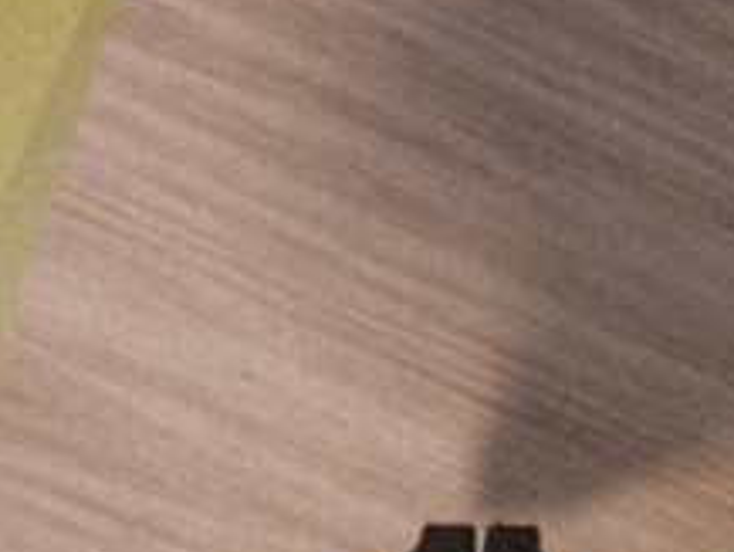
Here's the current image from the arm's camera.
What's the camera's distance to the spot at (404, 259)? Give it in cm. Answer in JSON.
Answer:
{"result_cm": 16.0}
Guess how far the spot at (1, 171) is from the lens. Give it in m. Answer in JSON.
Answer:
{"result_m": 0.167}
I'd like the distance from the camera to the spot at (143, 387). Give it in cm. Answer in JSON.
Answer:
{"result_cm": 16.9}
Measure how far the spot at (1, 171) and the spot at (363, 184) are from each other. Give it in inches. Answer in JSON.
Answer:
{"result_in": 1.7}
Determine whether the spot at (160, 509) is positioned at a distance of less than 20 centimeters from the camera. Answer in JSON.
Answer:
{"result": true}
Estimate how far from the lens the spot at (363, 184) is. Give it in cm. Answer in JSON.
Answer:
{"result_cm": 15.8}
